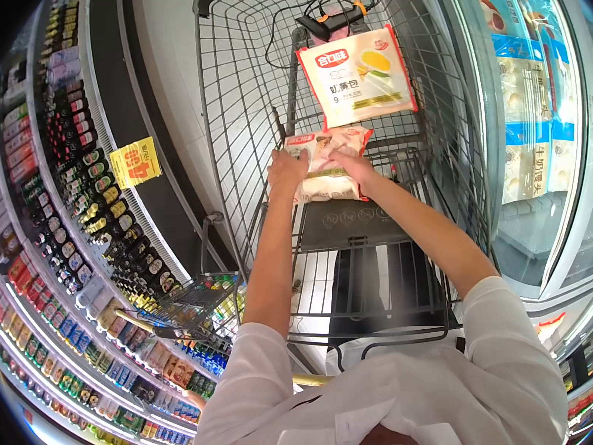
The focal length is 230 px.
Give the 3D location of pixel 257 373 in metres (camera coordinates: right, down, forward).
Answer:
(-0.049, 0.180, 0.224)

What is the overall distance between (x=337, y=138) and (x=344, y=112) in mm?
67

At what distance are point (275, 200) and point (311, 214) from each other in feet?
0.491

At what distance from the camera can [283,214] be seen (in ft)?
1.297

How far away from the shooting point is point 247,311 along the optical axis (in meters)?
0.324

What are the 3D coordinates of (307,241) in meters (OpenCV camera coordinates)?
(0.025, 0.042, 0.505)

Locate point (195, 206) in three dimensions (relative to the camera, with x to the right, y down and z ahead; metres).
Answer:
(-0.652, -0.103, 1.354)

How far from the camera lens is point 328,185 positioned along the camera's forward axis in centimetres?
47.3

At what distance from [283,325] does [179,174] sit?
1306mm

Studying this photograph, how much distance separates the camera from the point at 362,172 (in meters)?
0.414

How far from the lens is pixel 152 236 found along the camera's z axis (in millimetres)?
1152

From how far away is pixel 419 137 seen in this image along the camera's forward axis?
1.822 feet

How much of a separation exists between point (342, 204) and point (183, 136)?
3.731ft

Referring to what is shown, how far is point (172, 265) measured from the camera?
126.1 cm

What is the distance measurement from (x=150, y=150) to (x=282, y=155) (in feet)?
2.845

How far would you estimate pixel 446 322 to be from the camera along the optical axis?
0.277 meters

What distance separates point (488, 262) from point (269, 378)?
32.4 cm

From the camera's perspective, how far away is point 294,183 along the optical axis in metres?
0.427
